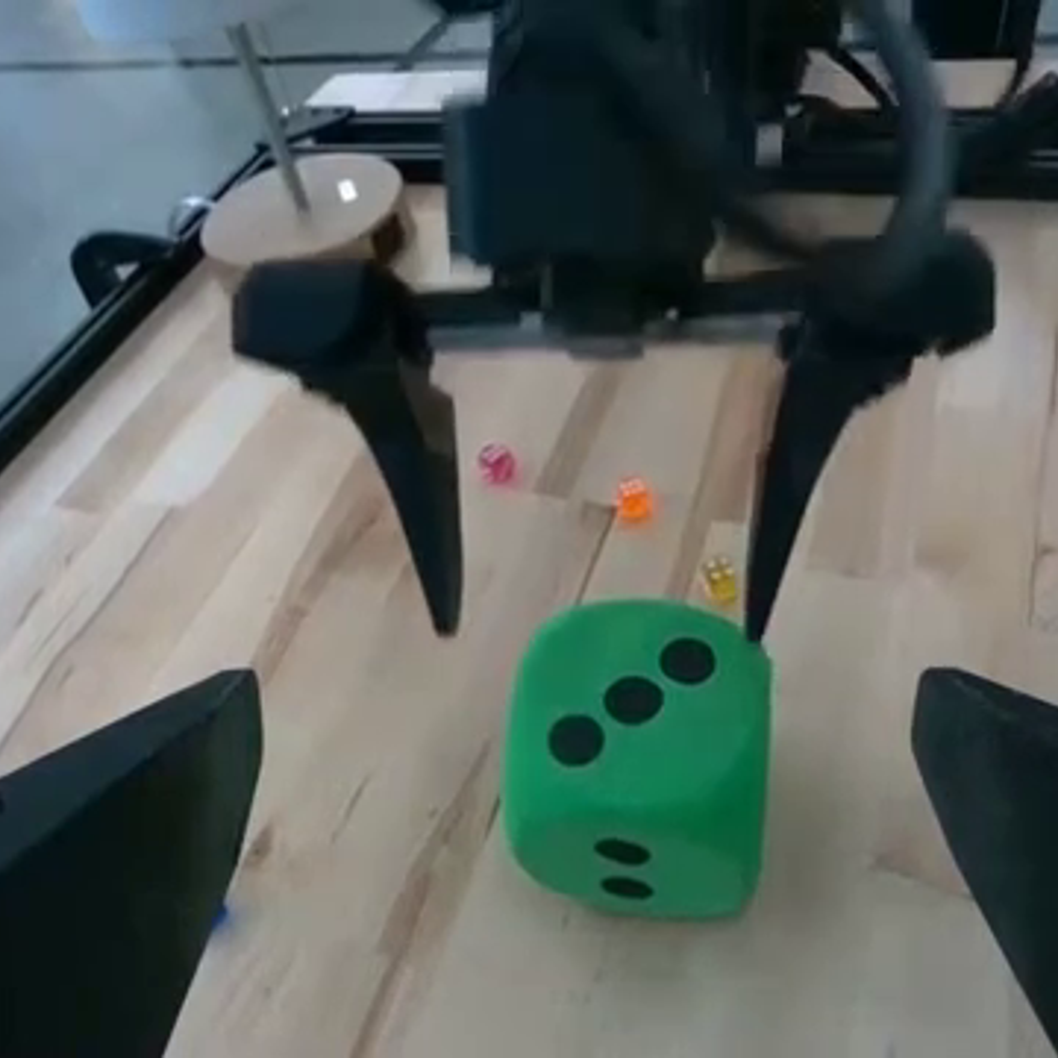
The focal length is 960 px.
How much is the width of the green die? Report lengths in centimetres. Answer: 7.5 cm
